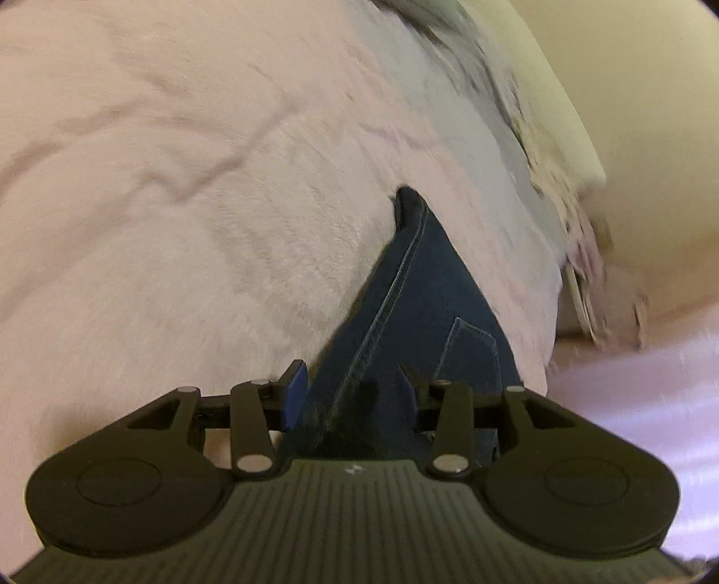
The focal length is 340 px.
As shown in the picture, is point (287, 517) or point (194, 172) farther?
point (194, 172)

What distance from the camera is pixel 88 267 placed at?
0.405 ft

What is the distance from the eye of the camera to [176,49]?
169 mm

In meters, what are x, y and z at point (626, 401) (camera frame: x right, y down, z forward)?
(1.056, 0.435, 0.964)

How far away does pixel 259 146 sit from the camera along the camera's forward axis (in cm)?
21.3

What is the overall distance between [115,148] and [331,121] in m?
0.189

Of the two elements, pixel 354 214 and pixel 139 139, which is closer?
pixel 139 139

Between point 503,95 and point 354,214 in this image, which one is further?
point 503,95

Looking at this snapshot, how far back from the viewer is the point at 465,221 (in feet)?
1.248

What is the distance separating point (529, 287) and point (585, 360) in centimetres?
91.6

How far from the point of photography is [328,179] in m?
0.253

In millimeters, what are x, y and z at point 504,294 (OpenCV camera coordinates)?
(186, 3, 403)

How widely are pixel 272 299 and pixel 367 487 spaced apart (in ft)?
0.504

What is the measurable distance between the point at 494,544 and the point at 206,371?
0.154 m

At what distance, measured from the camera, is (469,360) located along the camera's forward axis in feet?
0.856

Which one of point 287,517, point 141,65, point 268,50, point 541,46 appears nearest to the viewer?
point 287,517

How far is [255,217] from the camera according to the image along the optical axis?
201mm

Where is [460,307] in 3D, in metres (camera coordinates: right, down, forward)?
(0.085, 0.013, 0.276)

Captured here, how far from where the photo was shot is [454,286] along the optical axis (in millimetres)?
279

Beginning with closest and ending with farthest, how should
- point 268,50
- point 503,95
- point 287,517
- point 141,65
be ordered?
point 287,517 → point 141,65 → point 268,50 → point 503,95

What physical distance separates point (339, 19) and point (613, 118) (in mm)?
1296

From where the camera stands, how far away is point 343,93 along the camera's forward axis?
0.961 feet

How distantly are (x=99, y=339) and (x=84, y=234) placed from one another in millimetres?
53
